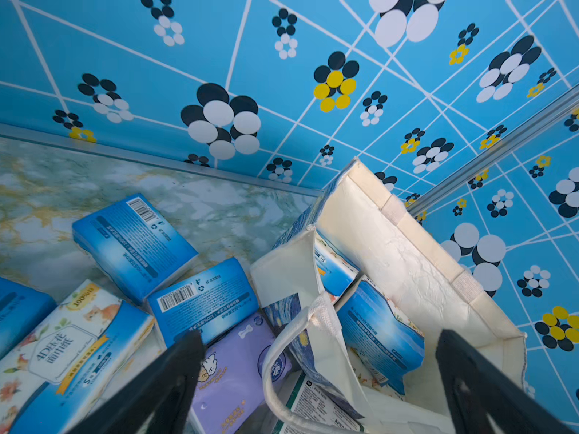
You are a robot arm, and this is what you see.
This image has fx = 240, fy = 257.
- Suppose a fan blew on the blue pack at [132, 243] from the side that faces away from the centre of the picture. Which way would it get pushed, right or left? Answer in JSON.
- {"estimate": "right"}
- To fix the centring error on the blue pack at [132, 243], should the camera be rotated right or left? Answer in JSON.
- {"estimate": "left"}
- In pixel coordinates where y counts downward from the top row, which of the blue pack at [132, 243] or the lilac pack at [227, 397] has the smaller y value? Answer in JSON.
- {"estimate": "the blue pack"}
